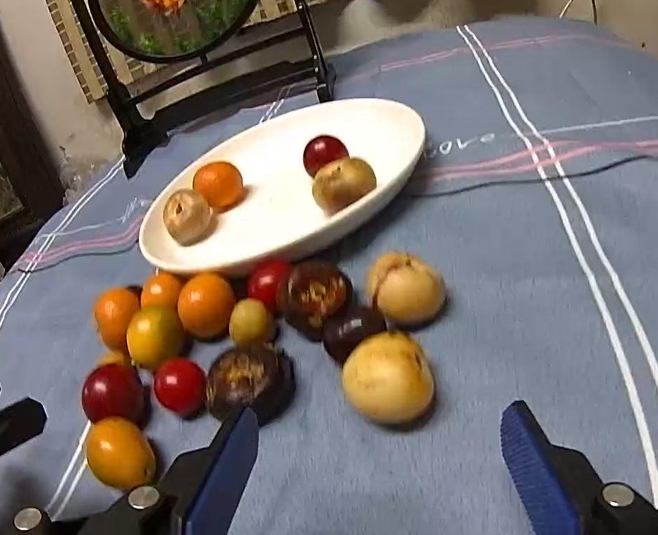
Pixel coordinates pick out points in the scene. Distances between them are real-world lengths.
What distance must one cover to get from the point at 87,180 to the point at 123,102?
3.329 feet

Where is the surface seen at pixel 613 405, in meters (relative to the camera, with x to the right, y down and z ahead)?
(0.113, 0.054, 0.139)

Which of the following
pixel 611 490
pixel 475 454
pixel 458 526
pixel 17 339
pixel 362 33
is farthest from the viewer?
pixel 362 33

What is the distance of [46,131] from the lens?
1.478 metres

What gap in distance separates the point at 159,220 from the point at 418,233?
9.52 inches

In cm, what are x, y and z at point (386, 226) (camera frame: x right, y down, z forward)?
(3.8, -2.8, 28.6)

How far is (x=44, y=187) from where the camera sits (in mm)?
1441

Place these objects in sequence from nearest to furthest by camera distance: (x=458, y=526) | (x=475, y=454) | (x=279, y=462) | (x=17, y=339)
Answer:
(x=458, y=526) < (x=475, y=454) < (x=279, y=462) < (x=17, y=339)

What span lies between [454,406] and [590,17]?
1258mm

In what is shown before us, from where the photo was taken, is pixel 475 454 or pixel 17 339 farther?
pixel 17 339

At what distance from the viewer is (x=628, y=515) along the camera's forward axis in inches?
2.14

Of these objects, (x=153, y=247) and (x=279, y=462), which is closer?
(x=279, y=462)

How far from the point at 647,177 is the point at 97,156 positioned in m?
1.770

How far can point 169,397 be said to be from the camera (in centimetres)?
20.9

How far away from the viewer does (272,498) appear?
0.167 metres

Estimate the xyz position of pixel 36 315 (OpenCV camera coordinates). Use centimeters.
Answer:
(-32.6, 4.5, 39.8)

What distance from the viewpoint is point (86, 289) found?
0.389 metres

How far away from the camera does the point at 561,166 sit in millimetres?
266

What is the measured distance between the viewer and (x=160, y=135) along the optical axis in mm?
725

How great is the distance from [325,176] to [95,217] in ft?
1.342

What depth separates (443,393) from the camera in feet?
0.587

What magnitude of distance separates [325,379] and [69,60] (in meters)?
1.562

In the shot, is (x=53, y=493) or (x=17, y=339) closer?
(x=53, y=493)
